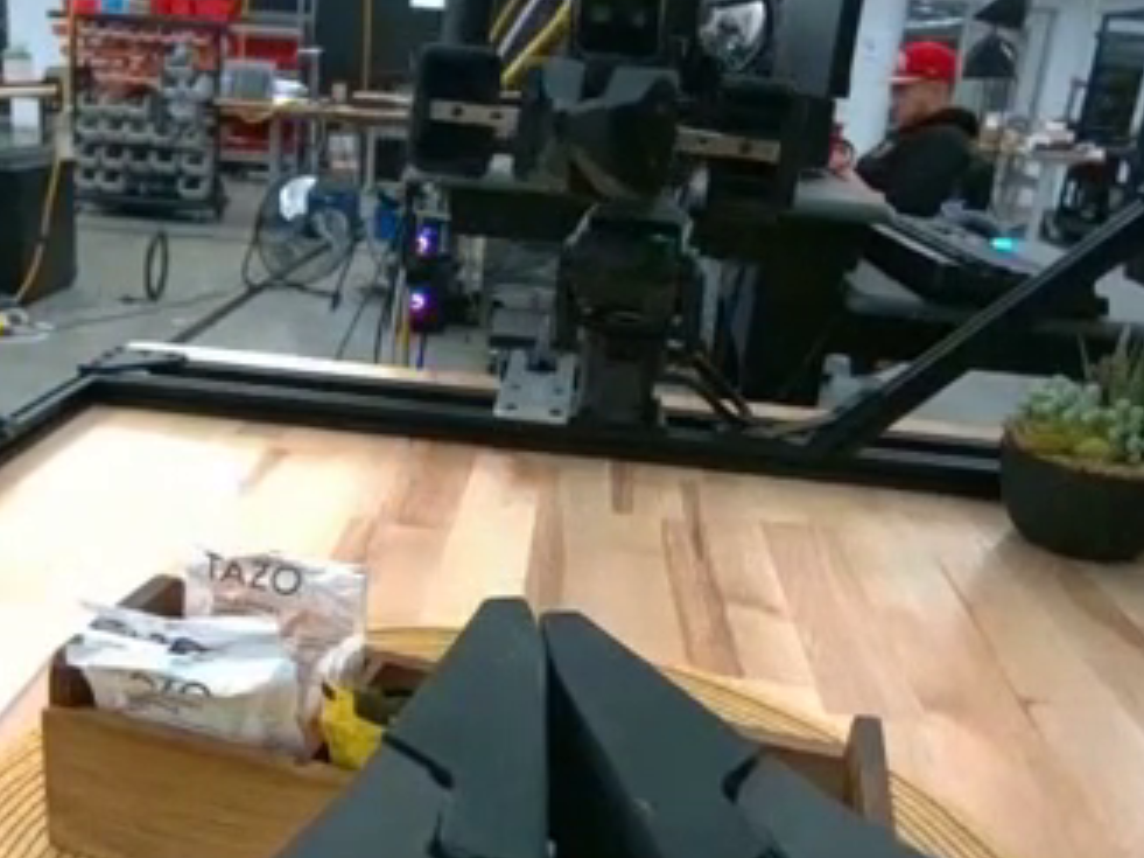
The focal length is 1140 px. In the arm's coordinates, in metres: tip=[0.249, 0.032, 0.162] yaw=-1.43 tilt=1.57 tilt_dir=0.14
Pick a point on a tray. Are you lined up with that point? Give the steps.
Tray: pixel (159, 796)
Spot straight below the gripper: below the image
Offset right in the image ≈ -0.100 m
Offset up in the image ≈ 0.240 m
Image right, in the arm's axes = (cos(yaw), sin(yaw)) = (cos(-1.43), sin(-1.43)) = (0.140, -0.990)
Image up, in the arm's axes = (-sin(yaw), cos(yaw)) = (0.990, 0.140)
Move = offset right · image right + offset up · image up = -0.100 · (0.140, -0.990) + 0.240 · (0.990, 0.140) = (0.224, 0.133) m
New position = tip + move = (0.249, 0.032) + (0.224, 0.133) = (0.473, 0.165) m
Distance to move = √(0.224² + 0.133²) = 0.261 m
Lined up (within 0.02 m)? 0.261 ≥ 0.02, so no
